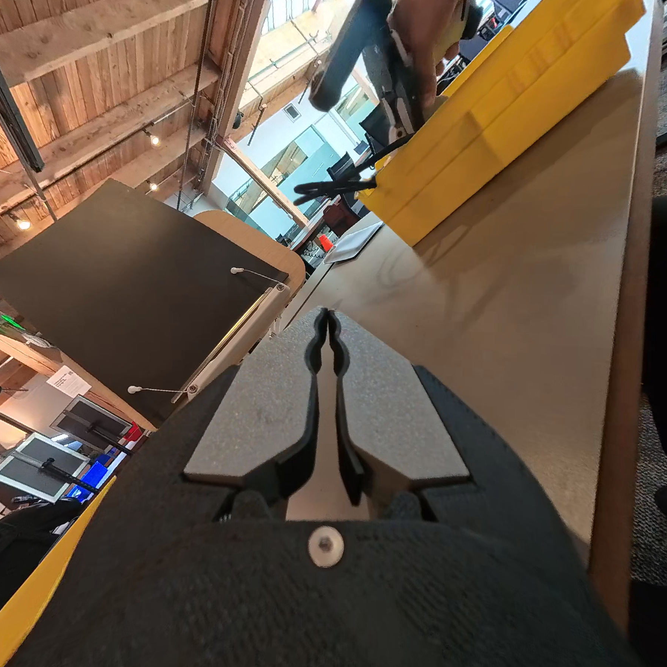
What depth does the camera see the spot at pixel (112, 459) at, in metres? about 2.385 metres
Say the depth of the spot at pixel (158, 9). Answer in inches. about 118.8 inches
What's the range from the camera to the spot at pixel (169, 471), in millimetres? about 64 millimetres
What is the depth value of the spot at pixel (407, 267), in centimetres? about 38.7 centimetres
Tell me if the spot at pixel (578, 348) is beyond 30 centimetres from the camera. no
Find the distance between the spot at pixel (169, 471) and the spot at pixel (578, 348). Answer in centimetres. about 17.6 centimetres
